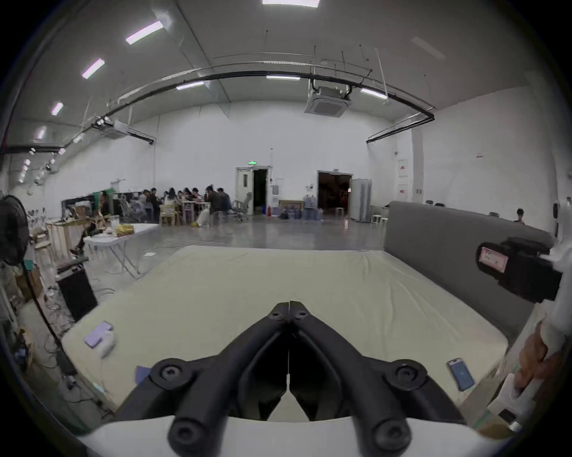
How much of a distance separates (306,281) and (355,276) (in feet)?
1.097

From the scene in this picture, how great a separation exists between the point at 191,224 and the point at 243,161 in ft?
11.405

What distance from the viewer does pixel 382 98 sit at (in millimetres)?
4841

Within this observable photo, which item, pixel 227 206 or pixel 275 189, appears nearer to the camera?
pixel 227 206

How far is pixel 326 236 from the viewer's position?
421.3cm

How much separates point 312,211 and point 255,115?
488.9 cm

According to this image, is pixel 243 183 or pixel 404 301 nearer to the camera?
pixel 404 301

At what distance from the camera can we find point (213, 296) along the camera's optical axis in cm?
75.3

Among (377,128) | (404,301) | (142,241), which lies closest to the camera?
(404,301)

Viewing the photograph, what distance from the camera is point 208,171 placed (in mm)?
6665

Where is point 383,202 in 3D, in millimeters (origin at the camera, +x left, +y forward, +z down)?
(-4761, 7394, -1286)

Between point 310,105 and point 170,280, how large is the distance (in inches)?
176.95

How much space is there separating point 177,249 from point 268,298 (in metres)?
2.708

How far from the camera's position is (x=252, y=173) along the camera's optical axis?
6852mm

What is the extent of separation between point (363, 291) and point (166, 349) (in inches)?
37.60

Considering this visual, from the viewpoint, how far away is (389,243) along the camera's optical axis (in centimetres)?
142.3

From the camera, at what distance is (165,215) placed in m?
4.451

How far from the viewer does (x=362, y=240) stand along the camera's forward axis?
13.204 ft

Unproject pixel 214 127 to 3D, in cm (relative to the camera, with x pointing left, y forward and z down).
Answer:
(321.0, 626.0, -454.8)

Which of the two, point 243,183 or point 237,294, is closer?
point 237,294

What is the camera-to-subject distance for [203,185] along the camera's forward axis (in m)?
6.765

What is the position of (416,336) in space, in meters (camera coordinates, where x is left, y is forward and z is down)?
(-0.520, 0.453, 0.430)

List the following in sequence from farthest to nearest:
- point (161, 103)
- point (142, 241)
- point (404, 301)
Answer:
point (161, 103) > point (142, 241) > point (404, 301)
